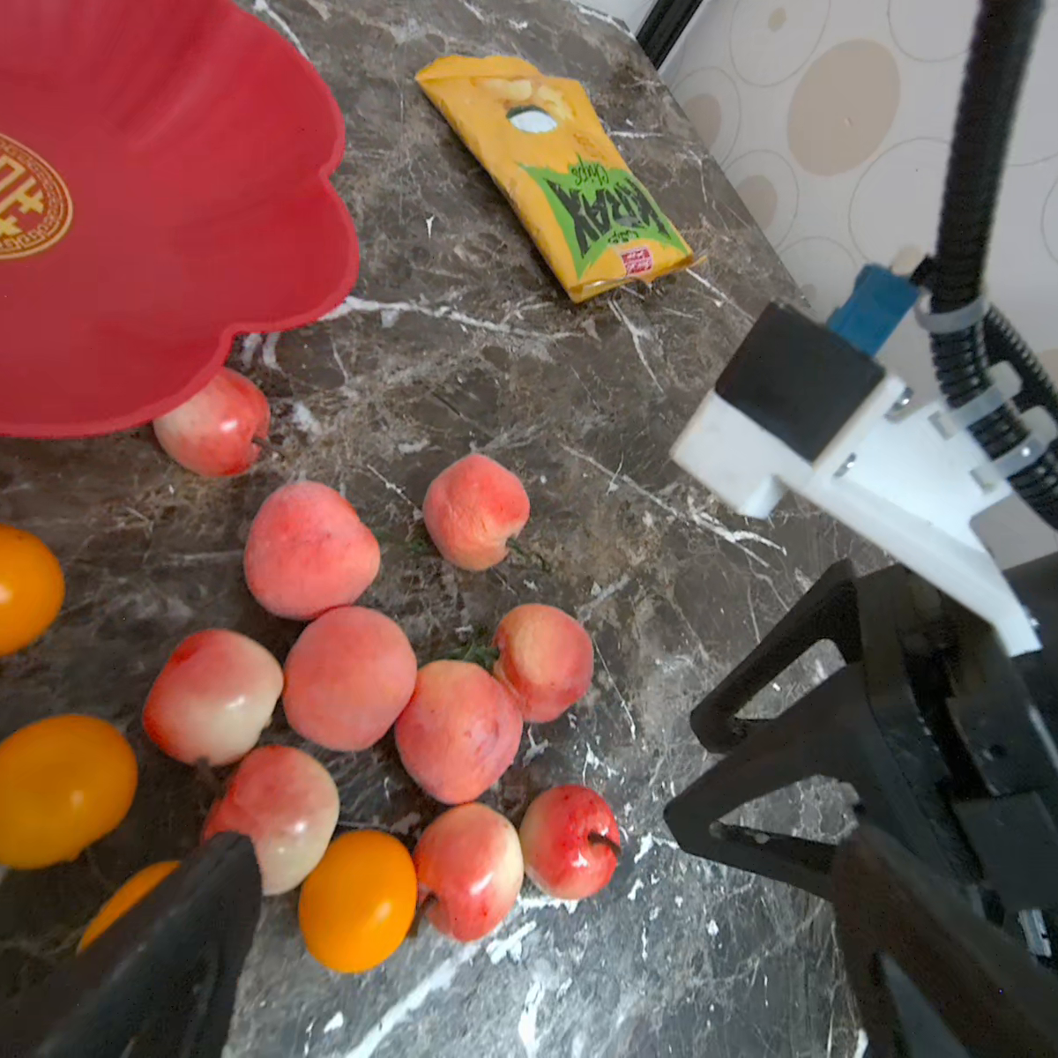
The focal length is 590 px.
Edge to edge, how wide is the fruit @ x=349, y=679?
Close to 38 millimetres.

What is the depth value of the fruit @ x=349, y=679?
I'd say 176 millimetres.

